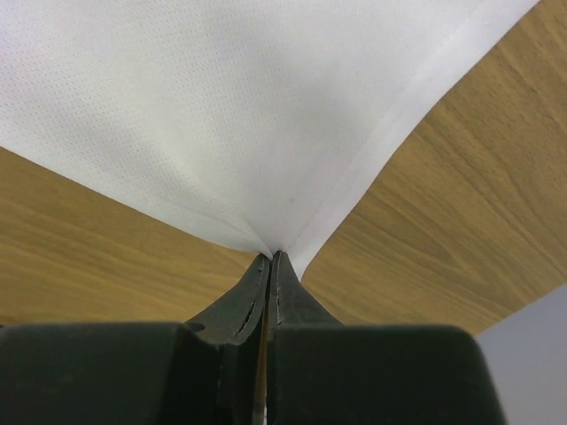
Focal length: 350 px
### With point (450, 43) as zero, what's the depth of the hem located at (354, 181) in centimeters?
about 3.7 cm

### Which has the larger depth value, point (414, 321) or point (549, 112)?
point (414, 321)

### Between the hem located at (354, 181) and point (269, 119), what's the distance in centimeters?
about 5.4 cm

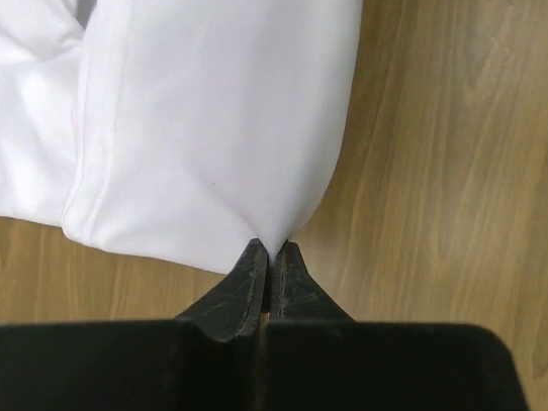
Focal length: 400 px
### With point (121, 128) as zero, what's the depth of point (186, 290) in centimeters?
about 3.4 cm

### Which has the larger depth value, point (461, 67) or point (69, 202)?
point (69, 202)

### Between the pinched cloth located at (216, 108) and point (461, 67), what's the distance in centimeters?
about 13.4 cm

